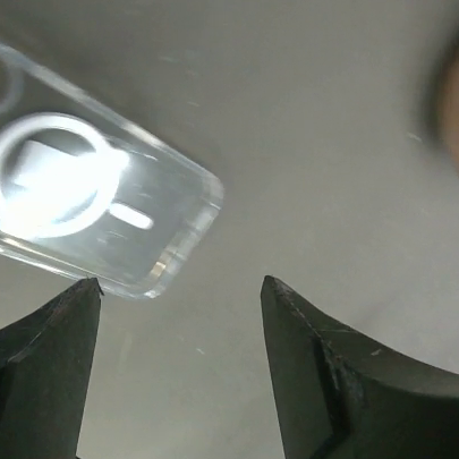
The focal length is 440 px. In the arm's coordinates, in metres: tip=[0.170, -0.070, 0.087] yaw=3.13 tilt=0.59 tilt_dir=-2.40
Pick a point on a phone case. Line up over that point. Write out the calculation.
Phone case: pixel (20, 189)
Where the gripper would land: (111, 207)
Offset right in the picture ≈ -0.039 m
Offset up in the picture ≈ 0.016 m
Picture right, in the arm's axes = (cos(yaw), sin(yaw)) = (cos(3.13), sin(3.13)) = (-1.000, 0.012)
Picture up, in the arm's axes = (-sin(yaw), cos(yaw)) = (-0.012, -1.000)
Move = offset right × picture right + offset up × picture up = -0.039 × (-1.000, 0.012) + 0.016 × (-0.012, -1.000) = (0.039, -0.016) m
Target = tip + move = (0.170, -0.070) + (0.039, -0.016) = (0.209, -0.086) m
Length of the move = √(0.039² + (-0.016)²) = 0.042 m
Lined up before the move (within 0.02 m)? 0.042 ≥ 0.02, so no
